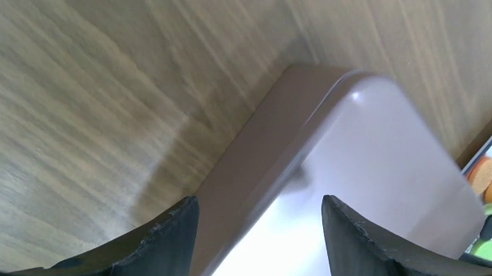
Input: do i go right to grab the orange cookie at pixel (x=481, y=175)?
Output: Yes
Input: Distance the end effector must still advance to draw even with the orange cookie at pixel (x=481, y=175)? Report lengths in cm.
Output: 13.9 cm
